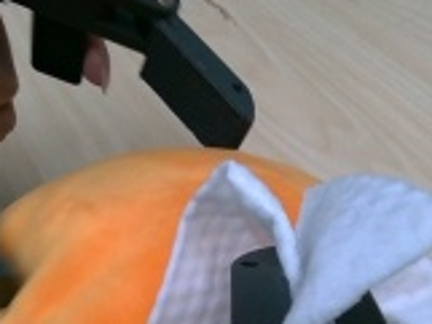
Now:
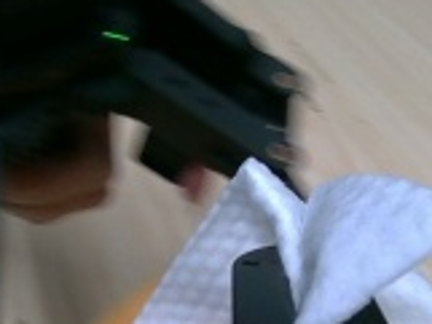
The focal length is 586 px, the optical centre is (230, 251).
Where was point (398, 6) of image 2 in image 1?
out of view
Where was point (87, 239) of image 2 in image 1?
[20, 157]
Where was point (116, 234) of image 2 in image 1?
[48, 148]
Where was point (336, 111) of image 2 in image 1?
[248, 16]
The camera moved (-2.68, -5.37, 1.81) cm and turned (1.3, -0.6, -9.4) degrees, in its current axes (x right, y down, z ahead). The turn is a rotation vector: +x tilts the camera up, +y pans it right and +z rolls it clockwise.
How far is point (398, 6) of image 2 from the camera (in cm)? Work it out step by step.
Same point in image 1: out of view, so can't triangulate
Estimated depth ≈ 47.5 cm
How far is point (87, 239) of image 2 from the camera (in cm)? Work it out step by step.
Same point in image 1: (20, 157)
Lens distortion: small
Without the rotation = (20, 157) rotated by (-1.3, 0.6, 9.4) degrees = (45, 139)
Parallax in y = 139 - 239 = -100 px
Pixels from centre = 139 - 251 = -112 px
Depth = (focal length · move down - pixels from centre · move ahead) / parallax = (586 · (-5.37) - (-112) · 1.81) / (-100) = (-3146.82 - (-202.72)) / (-100) = -2944.1 / (-100) = 29.4 cm
